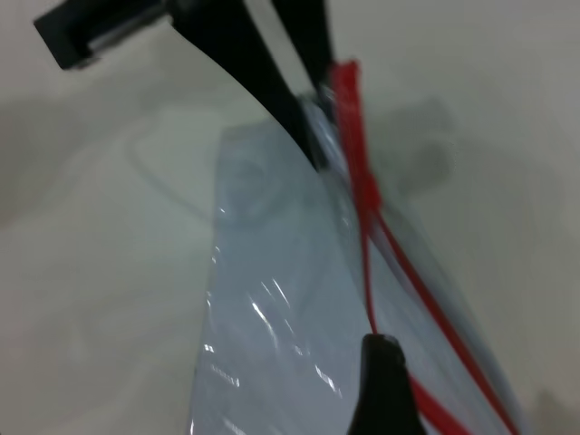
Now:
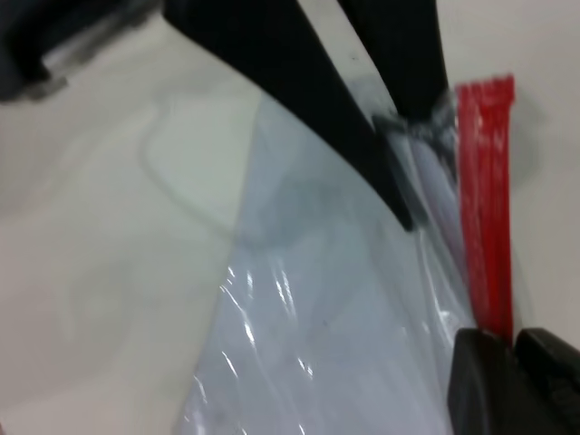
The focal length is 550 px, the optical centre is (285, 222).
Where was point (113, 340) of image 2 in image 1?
[119, 376]
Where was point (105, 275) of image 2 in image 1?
[113, 315]
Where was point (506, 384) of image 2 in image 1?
on the gripper
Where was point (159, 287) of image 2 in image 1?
[163, 328]
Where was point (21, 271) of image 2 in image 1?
[32, 310]
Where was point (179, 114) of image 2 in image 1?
[186, 172]
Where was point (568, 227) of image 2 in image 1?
[522, 284]
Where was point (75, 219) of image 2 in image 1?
[86, 263]
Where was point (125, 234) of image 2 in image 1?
[133, 278]
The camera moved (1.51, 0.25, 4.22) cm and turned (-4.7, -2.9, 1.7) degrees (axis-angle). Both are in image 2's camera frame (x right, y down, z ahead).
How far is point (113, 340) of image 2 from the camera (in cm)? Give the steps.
In image 1: (119, 376)
Lens distortion: small
With the camera's turn undone = (119, 376) rotated by (4.7, 2.9, -1.7) degrees = (156, 331)
Shift in x = 156 - 113 = 43 px
Pixels from centre = 156 - 285 = -129 px
Depth = (focal length * move right - pixels from centre * move ahead) / shift = (550 * 1.51 - (-129) * 4.22) / 43 = (830.5 - (-544.38)) / 43 = 1374.88 / 43 = 32.0 cm
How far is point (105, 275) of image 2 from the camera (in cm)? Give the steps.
In image 1: (113, 315)
Lens distortion: small
With the camera's turn undone = (113, 315) rotated by (4.7, 2.9, -1.7) degrees = (147, 273)
Shift in x = 147 - 105 = 42 px
Pixels from centre = 147 - 285 = -138 px
Depth = (focal length * move right - pixels from centre * move ahead) / shift = (550 * 1.51 - (-138) * 4.22) / 42 = (830.5 - (-582.36)) / 42 = 1412.86 / 42 = 33.6 cm
